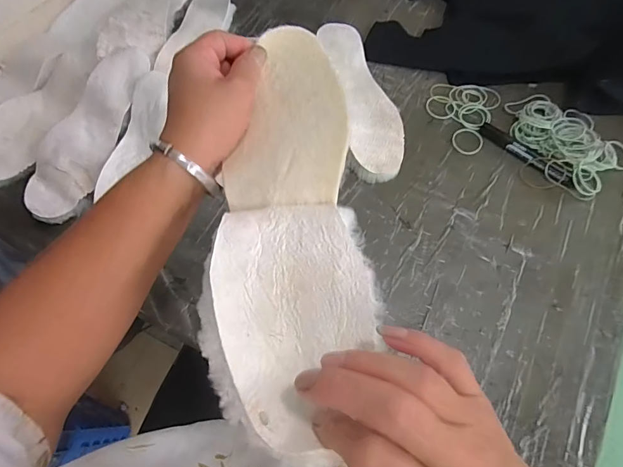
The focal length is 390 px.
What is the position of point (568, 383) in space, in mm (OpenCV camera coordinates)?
(274, 161, 425)

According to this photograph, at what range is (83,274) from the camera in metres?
0.25

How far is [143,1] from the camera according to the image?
62.9 centimetres

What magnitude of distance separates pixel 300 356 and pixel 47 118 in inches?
22.54

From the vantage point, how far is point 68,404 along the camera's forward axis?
0.27 meters

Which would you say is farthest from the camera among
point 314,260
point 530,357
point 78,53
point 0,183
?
point 78,53

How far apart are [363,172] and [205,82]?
0.957 ft

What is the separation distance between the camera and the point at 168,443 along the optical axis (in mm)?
294

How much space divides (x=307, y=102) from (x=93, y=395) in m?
1.21

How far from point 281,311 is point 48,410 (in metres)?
0.18

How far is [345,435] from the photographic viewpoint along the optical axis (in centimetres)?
17.3

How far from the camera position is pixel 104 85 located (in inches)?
22.08

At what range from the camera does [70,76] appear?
0.59m

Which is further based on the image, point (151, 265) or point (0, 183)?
point (0, 183)

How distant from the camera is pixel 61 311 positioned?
0.25 metres

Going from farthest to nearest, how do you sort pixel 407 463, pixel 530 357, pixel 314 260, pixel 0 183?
pixel 0 183 > pixel 530 357 > pixel 314 260 > pixel 407 463

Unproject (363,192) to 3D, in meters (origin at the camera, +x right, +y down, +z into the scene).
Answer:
(0.069, -0.053, 0.538)

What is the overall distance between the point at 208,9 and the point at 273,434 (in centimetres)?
67.5

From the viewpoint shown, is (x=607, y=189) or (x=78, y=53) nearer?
(x=607, y=189)

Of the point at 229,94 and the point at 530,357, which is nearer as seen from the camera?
the point at 229,94

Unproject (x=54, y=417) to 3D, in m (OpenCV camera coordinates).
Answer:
(-0.182, 0.130, 0.263)

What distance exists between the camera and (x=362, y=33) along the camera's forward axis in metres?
0.65

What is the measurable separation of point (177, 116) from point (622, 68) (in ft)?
1.97
